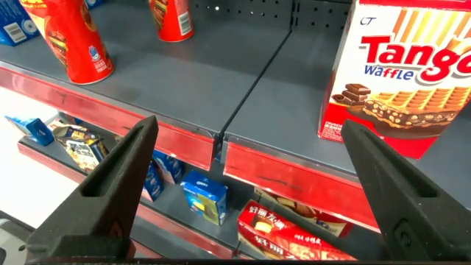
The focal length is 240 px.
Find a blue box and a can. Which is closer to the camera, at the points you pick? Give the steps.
Blue box: at (204, 192), depth ≈ 54.6 cm
Can: at (61, 17), depth ≈ 29.1 cm
Compare the depths: 29.1 < 54.6
Closer: can
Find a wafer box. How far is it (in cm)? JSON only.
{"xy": [399, 88], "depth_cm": 20.1}
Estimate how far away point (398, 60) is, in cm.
18.6
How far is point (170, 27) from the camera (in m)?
0.423
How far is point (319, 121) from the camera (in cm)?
28.5
